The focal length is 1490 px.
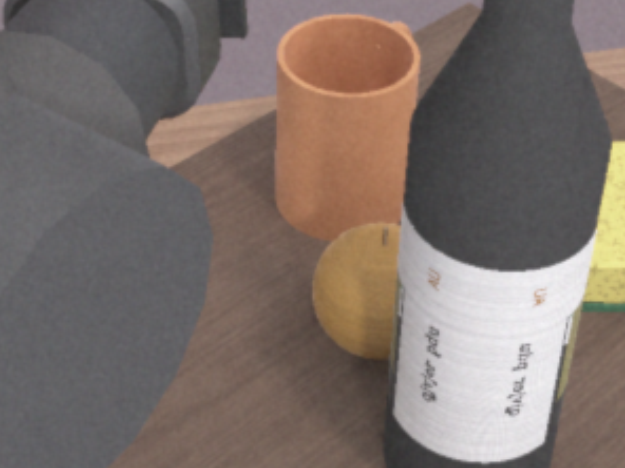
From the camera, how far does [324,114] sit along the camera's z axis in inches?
28.72

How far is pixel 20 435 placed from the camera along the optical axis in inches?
15.01

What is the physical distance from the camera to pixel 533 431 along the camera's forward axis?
0.62 m

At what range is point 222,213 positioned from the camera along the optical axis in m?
0.80

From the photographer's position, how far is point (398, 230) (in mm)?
704
